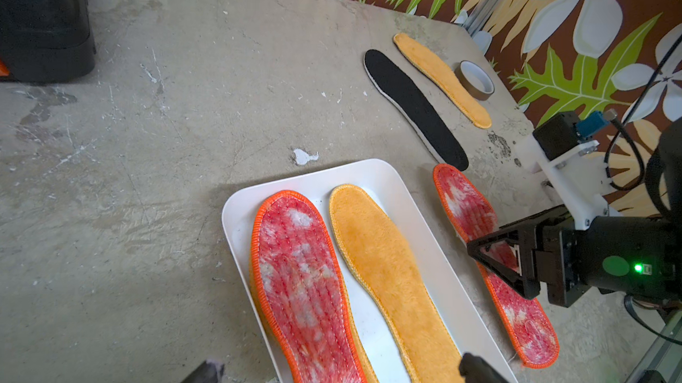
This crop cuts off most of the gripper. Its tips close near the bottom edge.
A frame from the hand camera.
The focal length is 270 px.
### How far does the black insole near 391,79 sit from the gripper fingertips? Give it in inches. Round it.
Estimated at 17in.

